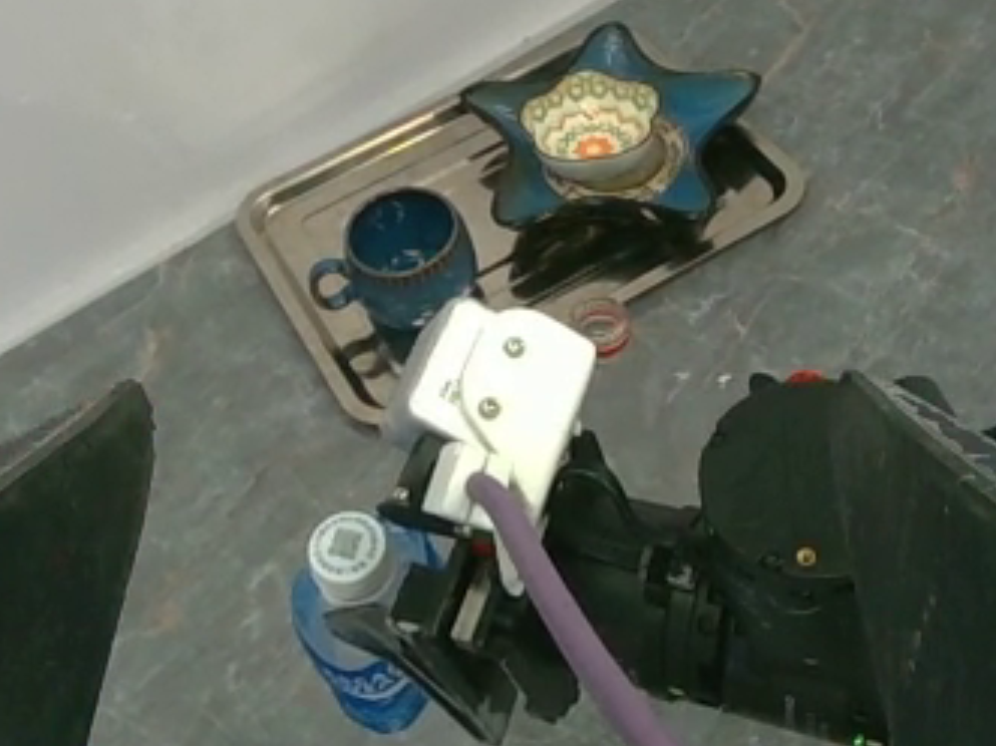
Input: If I poke the white cap @ 347,551 on its right side, will it slide toward the centre of the photo?
1) yes
2) no
Output: 2) no
Input: If the white cap @ 347,551 were nudged toward the picture's centre line, which way would it travel, right or left?
1) left
2) right
Output: 2) right
